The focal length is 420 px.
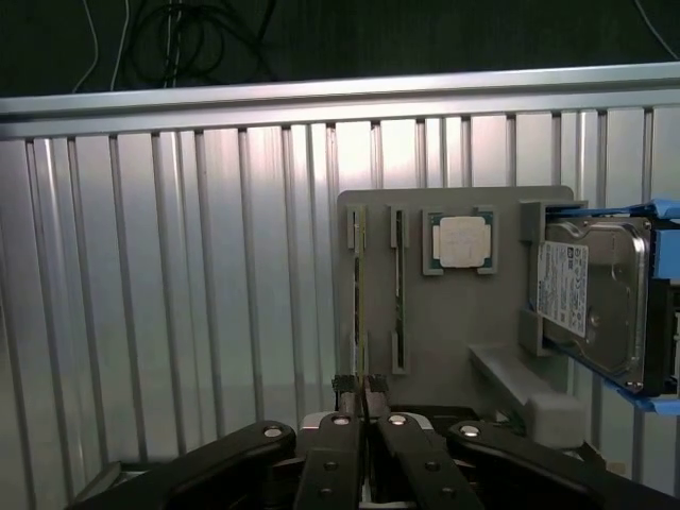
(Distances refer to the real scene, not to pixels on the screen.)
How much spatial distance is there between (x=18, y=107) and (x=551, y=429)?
1.650ft

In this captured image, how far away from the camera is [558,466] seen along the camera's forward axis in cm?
8.5

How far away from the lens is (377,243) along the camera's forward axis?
37.1 cm

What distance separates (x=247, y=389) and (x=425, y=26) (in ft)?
3.790

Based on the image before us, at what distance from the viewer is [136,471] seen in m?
0.406

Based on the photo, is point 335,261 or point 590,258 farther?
point 335,261

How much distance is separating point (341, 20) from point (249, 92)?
97.8cm

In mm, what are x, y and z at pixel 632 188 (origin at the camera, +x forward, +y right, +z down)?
(370, 262, -64)

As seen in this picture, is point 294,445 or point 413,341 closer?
point 294,445

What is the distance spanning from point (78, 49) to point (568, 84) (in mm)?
1400

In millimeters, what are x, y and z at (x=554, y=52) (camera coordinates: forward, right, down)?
(1173, 610, -589)

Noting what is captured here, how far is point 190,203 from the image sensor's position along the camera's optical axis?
0.385 m

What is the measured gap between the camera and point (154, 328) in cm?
39.7

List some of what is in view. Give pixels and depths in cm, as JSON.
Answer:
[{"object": "tray", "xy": [458, 318], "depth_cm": 37.6}]

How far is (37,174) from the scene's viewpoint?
387 mm

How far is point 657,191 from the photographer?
0.370m

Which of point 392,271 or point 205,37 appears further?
point 205,37

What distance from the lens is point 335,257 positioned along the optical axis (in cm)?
38.5
